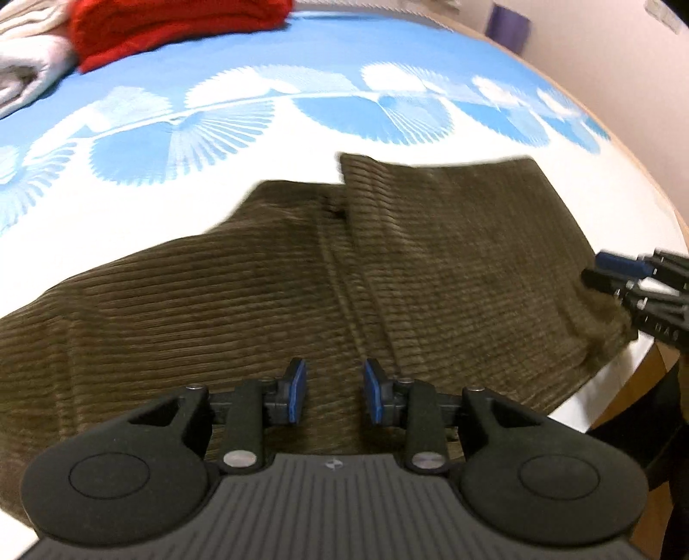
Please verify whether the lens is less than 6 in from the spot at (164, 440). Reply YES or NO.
YES
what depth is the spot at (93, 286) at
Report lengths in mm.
approx. 170 mm
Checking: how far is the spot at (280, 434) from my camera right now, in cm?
approx. 16.3 cm
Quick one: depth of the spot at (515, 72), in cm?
approx. 74.5 cm
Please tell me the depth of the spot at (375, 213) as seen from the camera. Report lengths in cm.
approx. 22.5 cm
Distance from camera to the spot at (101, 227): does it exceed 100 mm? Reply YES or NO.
YES
